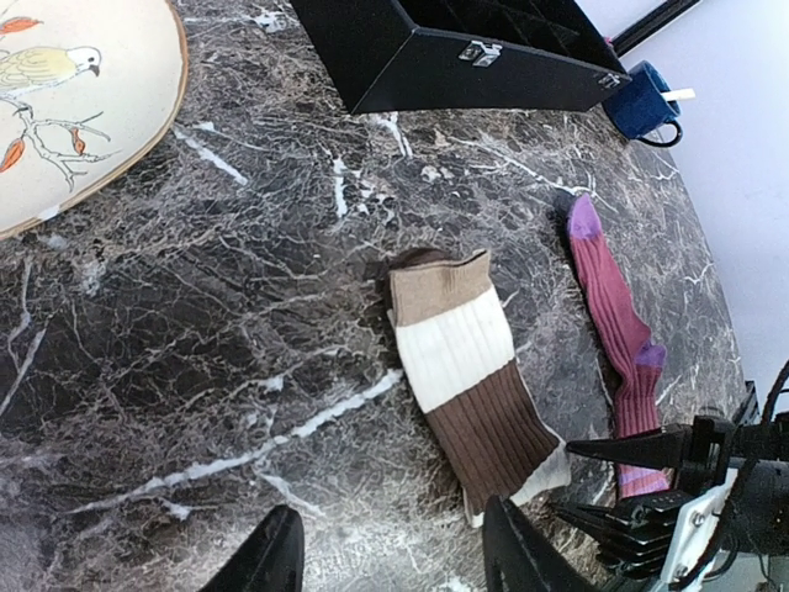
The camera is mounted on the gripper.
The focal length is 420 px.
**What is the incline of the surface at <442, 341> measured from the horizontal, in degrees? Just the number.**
3

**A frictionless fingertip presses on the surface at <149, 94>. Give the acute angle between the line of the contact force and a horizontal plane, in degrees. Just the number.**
63

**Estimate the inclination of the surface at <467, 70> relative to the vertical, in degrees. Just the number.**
3

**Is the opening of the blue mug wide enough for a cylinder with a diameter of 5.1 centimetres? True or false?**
True

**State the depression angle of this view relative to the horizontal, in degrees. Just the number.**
55

